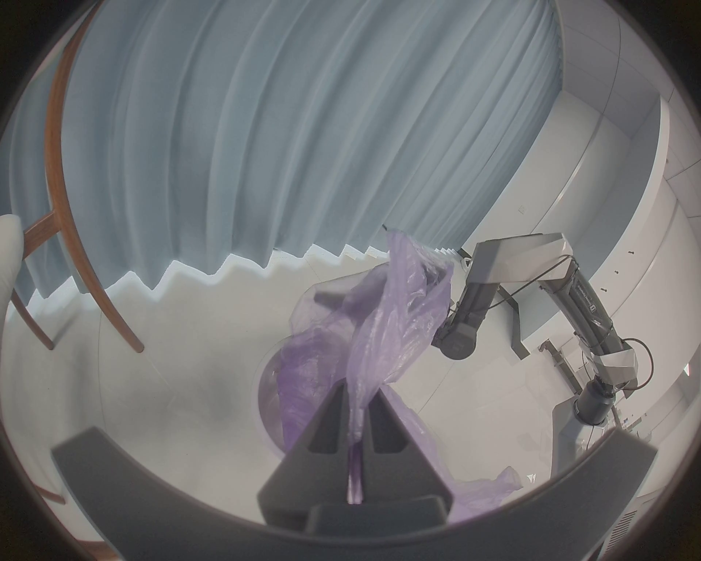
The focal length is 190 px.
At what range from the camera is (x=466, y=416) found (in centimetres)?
58.4

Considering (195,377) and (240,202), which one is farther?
(240,202)

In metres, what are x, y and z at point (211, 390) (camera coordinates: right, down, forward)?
(-0.334, 0.263, 0.349)

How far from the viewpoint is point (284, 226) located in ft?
2.31

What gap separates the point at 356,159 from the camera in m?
0.67

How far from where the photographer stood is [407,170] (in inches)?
31.41

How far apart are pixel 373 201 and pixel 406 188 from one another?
7.63 inches

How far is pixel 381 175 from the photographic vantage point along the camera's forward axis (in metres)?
0.69

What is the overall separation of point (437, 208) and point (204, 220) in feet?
4.36

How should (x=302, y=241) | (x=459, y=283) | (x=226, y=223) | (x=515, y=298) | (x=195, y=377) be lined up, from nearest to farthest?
(x=195, y=377)
(x=226, y=223)
(x=302, y=241)
(x=459, y=283)
(x=515, y=298)

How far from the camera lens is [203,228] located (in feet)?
1.46

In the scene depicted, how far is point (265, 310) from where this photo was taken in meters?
0.58

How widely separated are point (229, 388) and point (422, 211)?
1298mm

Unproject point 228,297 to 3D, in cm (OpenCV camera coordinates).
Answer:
(-40.0, 5.4, 55.3)

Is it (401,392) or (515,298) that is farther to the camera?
(515,298)

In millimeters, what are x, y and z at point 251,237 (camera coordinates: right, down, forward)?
(-346, -152, 601)

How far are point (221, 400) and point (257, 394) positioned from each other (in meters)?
0.26

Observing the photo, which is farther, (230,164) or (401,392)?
(401,392)

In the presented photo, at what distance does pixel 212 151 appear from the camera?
318mm

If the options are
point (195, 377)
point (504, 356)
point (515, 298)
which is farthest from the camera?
point (515, 298)

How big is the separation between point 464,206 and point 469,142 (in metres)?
0.67

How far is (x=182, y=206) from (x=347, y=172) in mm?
597

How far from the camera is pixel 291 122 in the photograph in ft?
1.27
